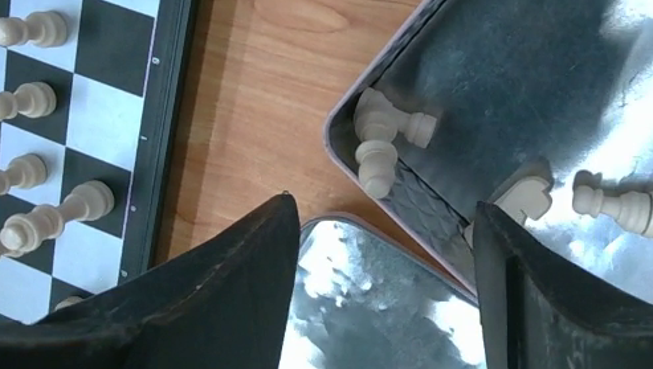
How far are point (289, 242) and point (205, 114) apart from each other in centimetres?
15.1

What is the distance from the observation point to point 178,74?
0.245 m

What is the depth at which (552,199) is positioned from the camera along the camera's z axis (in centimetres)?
22.4

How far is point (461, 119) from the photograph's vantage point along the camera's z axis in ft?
0.744

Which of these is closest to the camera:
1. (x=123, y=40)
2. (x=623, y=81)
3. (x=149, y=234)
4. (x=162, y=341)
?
(x=162, y=341)

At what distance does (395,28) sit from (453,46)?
0.026 m

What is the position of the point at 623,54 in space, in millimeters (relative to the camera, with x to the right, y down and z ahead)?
(111, -48, 197)

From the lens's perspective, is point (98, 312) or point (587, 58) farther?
point (587, 58)

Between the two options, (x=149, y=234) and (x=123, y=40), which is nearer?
(x=123, y=40)

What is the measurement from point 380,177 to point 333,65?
71 millimetres

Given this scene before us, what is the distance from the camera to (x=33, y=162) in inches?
11.15

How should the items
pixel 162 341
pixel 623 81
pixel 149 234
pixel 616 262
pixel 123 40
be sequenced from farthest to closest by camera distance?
1. pixel 149 234
2. pixel 123 40
3. pixel 616 262
4. pixel 623 81
5. pixel 162 341

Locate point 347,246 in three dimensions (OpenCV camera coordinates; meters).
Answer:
(0.010, 0.027, 0.257)

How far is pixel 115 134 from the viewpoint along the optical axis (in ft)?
0.875

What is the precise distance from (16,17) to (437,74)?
0.171m

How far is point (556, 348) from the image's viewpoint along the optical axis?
60mm

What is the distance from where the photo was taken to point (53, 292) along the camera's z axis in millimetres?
310

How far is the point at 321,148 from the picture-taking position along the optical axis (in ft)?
0.842

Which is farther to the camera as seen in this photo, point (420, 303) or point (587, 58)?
point (420, 303)

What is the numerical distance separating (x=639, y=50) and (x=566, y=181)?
2.28 inches

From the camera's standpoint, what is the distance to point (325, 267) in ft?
0.867

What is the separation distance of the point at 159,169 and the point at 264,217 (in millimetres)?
144

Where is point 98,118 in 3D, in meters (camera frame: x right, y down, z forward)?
(-0.100, -0.030, 0.267)
